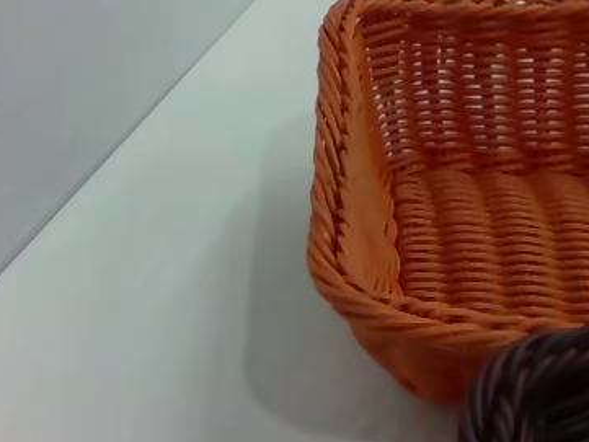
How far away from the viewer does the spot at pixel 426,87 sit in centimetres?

roughly 54.1 cm

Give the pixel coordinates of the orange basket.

552,219

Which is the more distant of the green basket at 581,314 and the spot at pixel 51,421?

green basket not visible

